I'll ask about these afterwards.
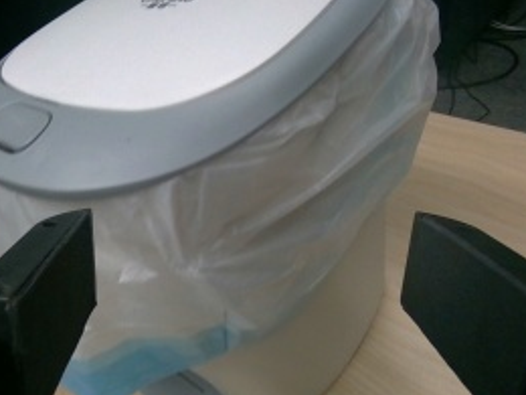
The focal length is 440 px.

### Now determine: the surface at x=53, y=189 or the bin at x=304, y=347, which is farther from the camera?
the bin at x=304, y=347

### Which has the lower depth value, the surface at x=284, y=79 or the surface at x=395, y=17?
the surface at x=284, y=79

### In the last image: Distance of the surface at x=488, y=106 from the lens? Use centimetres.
approximately 158.3 centimetres

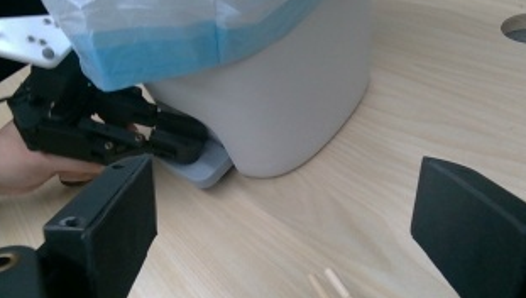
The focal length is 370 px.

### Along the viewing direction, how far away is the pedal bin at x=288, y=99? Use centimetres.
approximately 25.1 centimetres

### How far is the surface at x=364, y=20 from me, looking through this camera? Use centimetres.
approximately 28.4 centimetres

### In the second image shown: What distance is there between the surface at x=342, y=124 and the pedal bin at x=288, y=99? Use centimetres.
approximately 8.8 centimetres

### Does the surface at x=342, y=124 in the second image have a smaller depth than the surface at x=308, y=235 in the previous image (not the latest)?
no

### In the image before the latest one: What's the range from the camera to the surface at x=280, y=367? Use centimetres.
approximately 25.1 centimetres

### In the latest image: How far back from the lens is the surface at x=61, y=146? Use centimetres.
approximately 26.1 centimetres

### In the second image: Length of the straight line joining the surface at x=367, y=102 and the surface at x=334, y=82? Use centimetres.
approximately 7.2 centimetres

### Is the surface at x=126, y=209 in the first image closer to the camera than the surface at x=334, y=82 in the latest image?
yes

